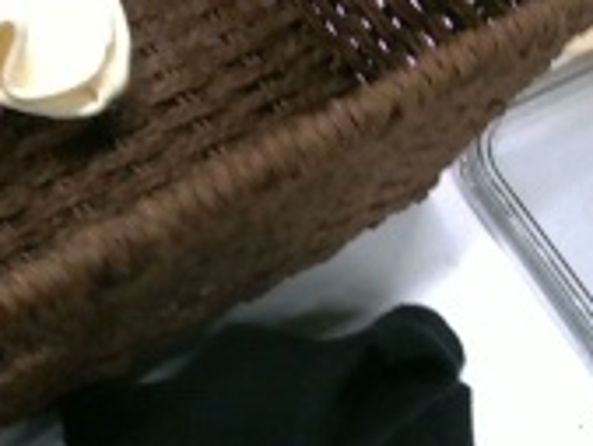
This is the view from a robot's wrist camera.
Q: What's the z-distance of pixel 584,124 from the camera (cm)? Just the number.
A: 32.4
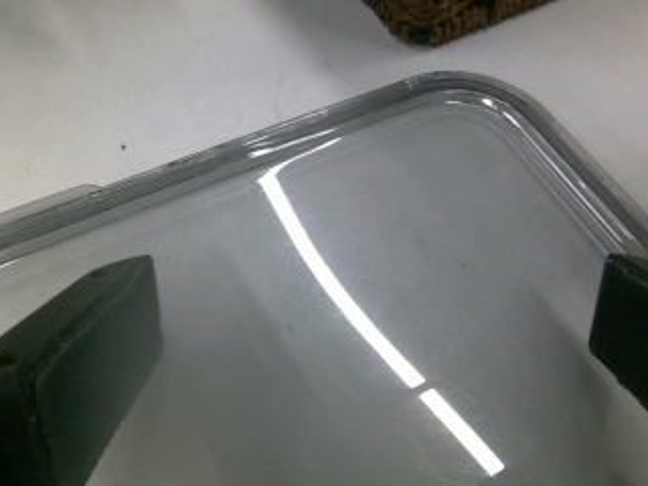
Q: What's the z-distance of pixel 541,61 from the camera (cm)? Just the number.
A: 14.4
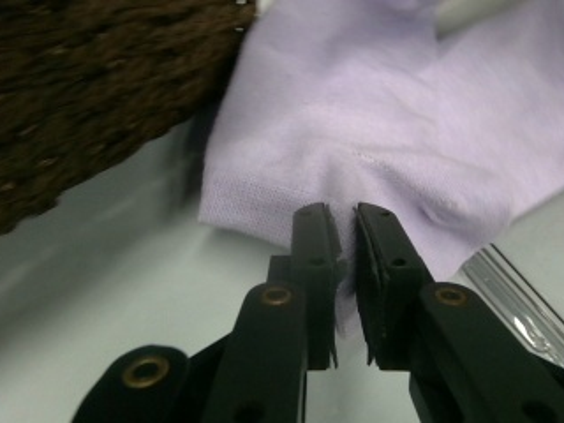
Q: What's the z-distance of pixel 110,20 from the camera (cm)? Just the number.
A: 8.8
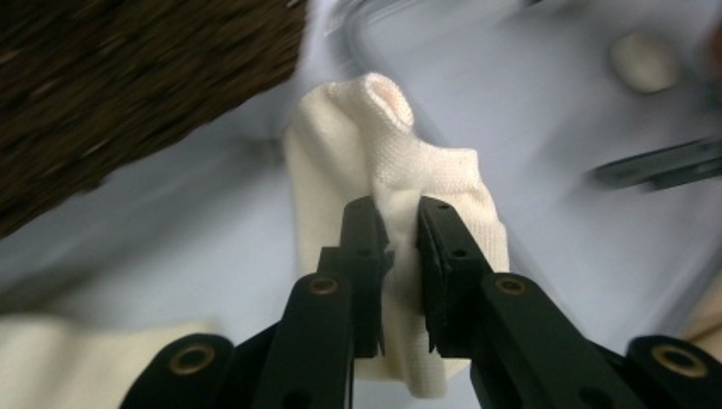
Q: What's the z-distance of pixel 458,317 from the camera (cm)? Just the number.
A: 7.5
